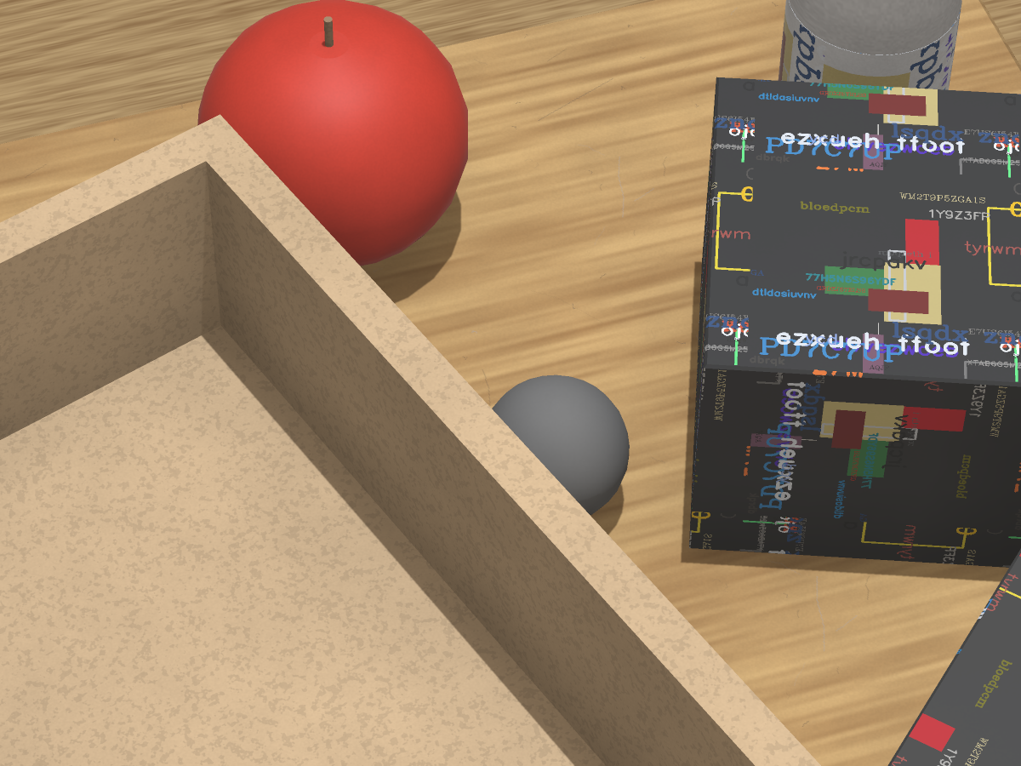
* **the spot at pixel [32, 351] depth estimate:** 96.1 cm.
* **estimated depth of the ball @ [570, 434]:** 93.3 cm.
* **the spot at pixel [994, 9]-the spot at pixel [621, 26] closer to camera:** The spot at pixel [621, 26].
* **further back: the spot at pixel [99, 155] or the spot at pixel [1004, 26]:** The spot at pixel [1004, 26].
